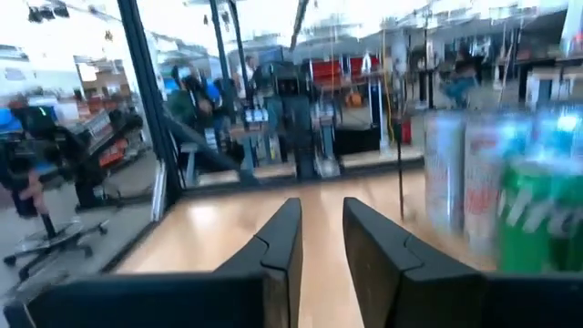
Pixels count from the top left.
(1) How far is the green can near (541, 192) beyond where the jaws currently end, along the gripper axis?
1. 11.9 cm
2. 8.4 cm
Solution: 1
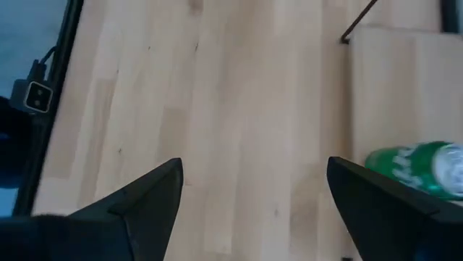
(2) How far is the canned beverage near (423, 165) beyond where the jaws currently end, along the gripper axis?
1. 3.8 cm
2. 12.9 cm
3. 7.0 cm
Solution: 2
